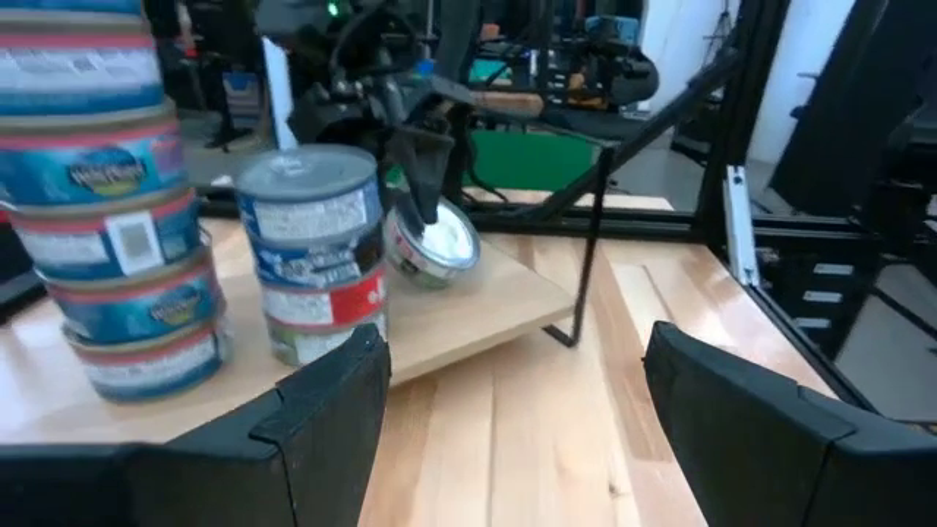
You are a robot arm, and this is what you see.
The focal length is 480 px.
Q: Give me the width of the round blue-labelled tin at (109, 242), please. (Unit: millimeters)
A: around 37 millimetres
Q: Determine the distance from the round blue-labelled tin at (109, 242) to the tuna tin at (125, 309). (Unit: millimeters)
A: around 39 millimetres
